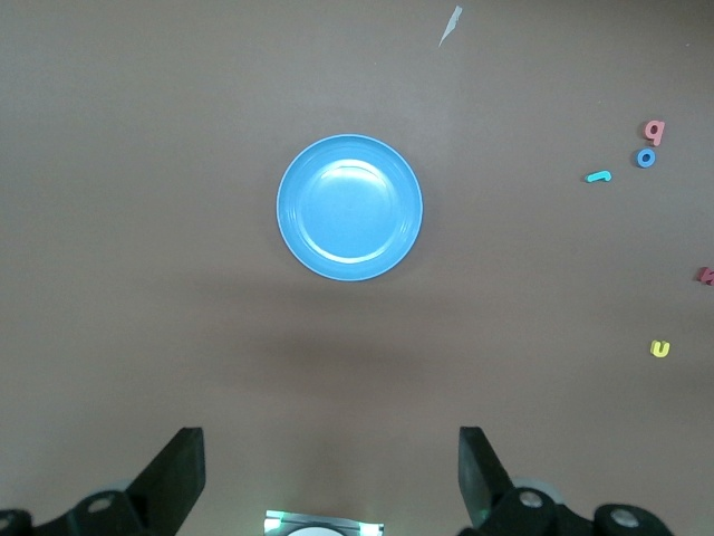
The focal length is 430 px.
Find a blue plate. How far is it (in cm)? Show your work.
Location: (348, 194)
Edges: (298, 156), (401, 259)
Size in the image = sqrt((401 - 298)^2 + (259 - 156)^2) = 146 px
True size ≈ 19.8 cm
Depth = focal length * true size / size in the image = 430 * 19.8 / 146 = 58.3 cm
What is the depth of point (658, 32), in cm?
57.4
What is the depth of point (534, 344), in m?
0.655
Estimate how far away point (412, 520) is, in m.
0.710
